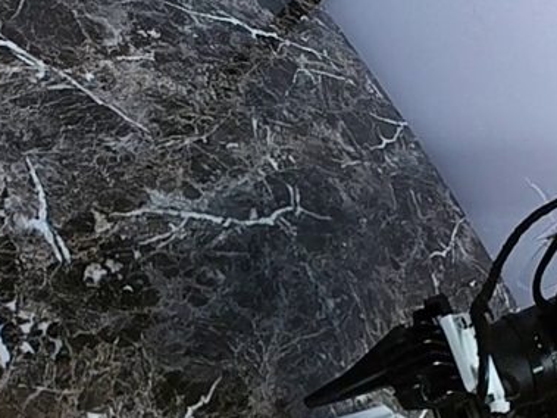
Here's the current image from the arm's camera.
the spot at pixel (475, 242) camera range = 72.1 cm
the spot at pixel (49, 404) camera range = 21.8 cm
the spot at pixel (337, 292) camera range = 42.3 cm
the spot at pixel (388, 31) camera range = 84.2 cm
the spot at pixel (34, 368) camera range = 22.3 cm
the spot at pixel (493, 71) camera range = 74.7 cm
